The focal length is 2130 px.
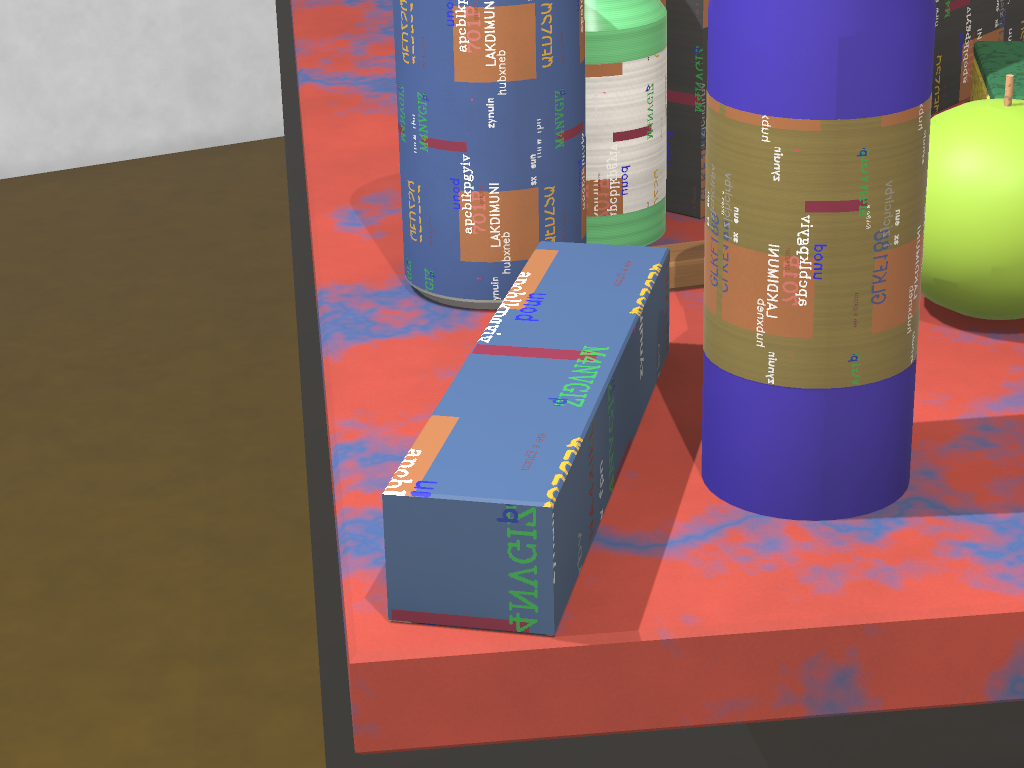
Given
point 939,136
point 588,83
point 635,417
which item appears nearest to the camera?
point 635,417

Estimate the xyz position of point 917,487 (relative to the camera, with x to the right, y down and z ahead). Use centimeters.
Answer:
(11.6, 3.0, 61.0)

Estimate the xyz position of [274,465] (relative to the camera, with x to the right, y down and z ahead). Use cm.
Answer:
(-31.7, 10.9, 284.5)

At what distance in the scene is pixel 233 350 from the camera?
3.23 meters

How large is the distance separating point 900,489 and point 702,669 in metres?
0.10

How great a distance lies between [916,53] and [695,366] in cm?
17.2

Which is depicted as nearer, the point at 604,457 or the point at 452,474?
the point at 452,474

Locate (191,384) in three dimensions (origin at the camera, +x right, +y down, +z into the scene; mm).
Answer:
(-468, 1, 3107)

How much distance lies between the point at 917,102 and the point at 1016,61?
36.4 cm

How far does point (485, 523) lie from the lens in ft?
1.73

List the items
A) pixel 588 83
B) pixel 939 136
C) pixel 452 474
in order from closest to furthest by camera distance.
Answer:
pixel 452 474 < pixel 939 136 < pixel 588 83

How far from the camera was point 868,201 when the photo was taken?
0.56m

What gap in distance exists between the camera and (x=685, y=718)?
1.795ft

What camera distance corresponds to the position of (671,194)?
83.7 centimetres

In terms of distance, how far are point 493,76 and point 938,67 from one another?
1.032ft

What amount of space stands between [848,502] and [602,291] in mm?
111

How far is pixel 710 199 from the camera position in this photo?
0.58m

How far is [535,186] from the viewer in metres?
0.73

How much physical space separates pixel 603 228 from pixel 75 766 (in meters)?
1.54

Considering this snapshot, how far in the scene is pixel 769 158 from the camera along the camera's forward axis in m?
0.56

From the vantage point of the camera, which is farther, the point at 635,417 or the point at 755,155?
the point at 635,417

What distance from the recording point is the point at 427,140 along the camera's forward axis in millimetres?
728

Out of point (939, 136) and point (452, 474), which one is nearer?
point (452, 474)
